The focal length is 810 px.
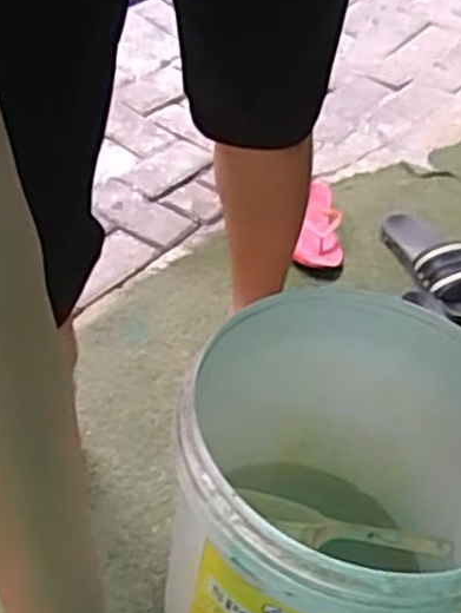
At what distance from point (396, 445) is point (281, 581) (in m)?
0.32

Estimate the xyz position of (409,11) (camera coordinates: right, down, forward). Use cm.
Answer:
(53.2, -88.0, 251.8)

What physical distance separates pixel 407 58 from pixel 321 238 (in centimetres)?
102.4

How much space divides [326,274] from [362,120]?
653mm

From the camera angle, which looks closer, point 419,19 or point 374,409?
point 374,409

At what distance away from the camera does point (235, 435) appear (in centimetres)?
94.1

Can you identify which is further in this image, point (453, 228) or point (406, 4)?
point (406, 4)

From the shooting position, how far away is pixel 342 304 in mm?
814

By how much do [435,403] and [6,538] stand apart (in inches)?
20.66

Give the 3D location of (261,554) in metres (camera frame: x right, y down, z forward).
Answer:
(0.023, 0.185, 0.591)

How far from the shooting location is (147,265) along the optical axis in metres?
1.38

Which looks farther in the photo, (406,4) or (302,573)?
(406,4)

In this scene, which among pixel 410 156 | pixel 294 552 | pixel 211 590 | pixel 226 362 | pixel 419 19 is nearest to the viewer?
pixel 294 552

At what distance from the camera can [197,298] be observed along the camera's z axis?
1316mm

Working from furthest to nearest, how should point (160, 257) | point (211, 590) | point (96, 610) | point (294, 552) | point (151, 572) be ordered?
point (160, 257) > point (151, 572) > point (211, 590) > point (294, 552) > point (96, 610)

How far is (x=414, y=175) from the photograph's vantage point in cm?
169.3

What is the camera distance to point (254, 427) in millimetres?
920

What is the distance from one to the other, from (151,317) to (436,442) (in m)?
0.56

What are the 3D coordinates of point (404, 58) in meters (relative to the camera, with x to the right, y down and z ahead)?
(0.465, -0.663, 2.251)

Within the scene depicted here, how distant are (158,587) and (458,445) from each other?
38.0 cm

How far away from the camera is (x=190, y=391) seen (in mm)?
674

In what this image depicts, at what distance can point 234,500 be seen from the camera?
59.9 cm

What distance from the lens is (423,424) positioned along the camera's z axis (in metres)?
0.84
